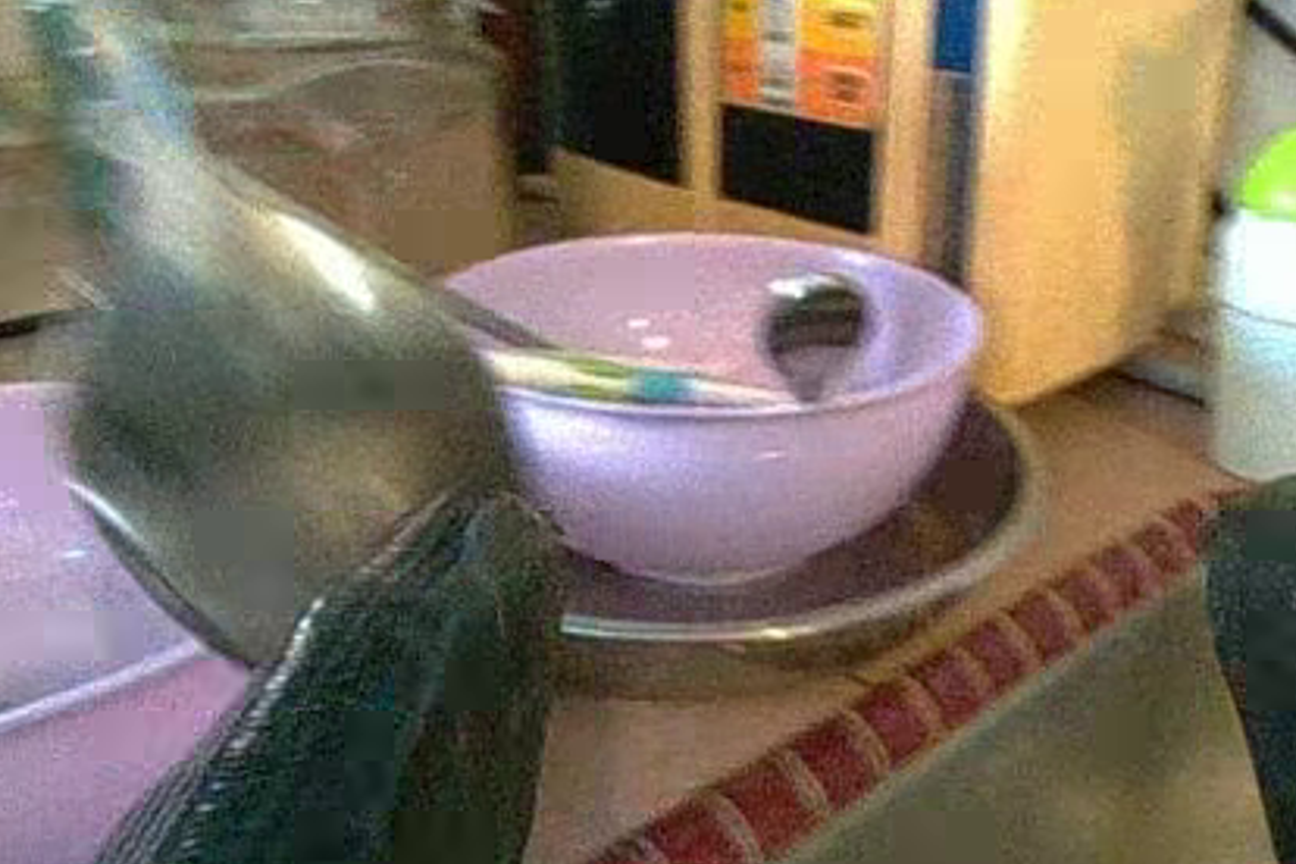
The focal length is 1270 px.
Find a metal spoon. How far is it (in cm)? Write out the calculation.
Position in the image: (818, 317)
Edge pixels: (762, 339), (865, 339)
Size in pixels = 865 − 762 = 103 px
Physical size ≈ 3.1 cm
Depth = focal length × physical size / size in pixels = 1270 × 3.1 / 103 = 38.2 cm
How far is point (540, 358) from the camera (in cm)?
27.8
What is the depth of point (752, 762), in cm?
26.9
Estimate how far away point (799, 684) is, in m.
0.290
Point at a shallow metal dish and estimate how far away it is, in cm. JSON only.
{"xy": [646, 633], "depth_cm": 26.0}
